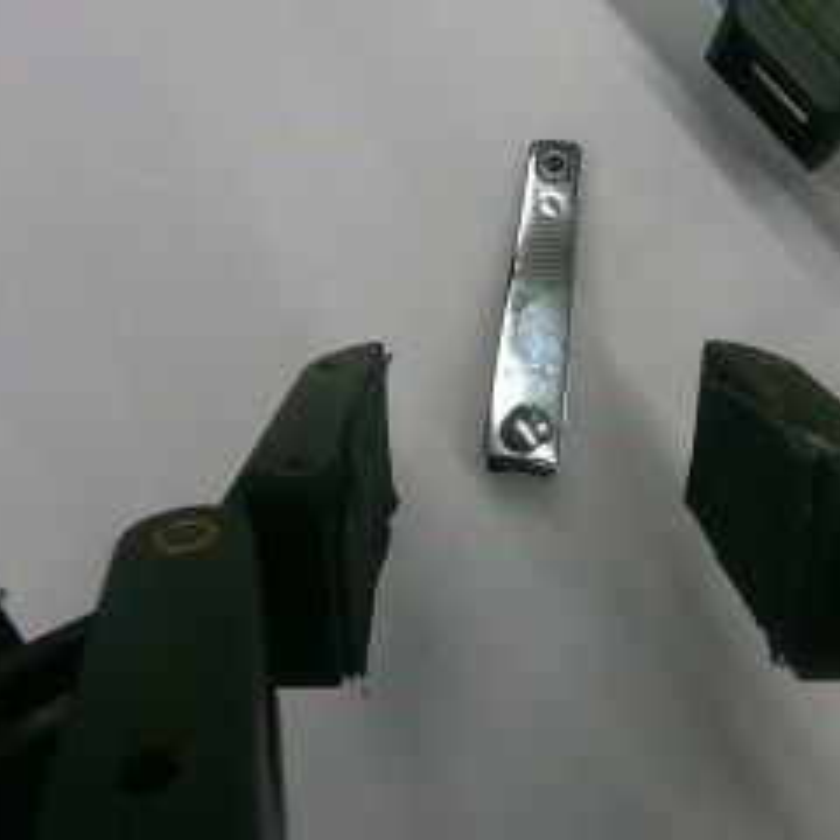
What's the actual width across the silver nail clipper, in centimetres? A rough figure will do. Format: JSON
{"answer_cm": 1}
